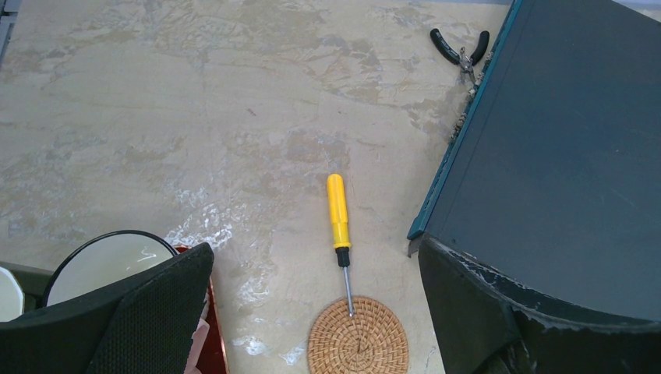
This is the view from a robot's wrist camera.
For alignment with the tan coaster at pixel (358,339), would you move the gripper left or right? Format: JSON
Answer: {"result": "right"}
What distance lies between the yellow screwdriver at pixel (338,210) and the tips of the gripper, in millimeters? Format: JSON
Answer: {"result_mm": 202}
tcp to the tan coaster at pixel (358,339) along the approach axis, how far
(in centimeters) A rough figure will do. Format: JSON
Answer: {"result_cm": 3}
